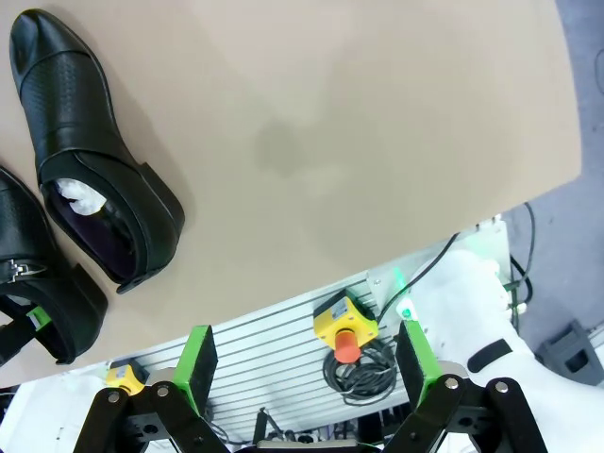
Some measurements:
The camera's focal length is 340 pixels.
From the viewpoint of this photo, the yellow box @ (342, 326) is 505 millimeters away.
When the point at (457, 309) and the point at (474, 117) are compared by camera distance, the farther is the point at (457, 309).
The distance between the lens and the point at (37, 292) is 263 millimeters.
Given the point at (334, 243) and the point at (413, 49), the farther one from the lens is the point at (334, 243).
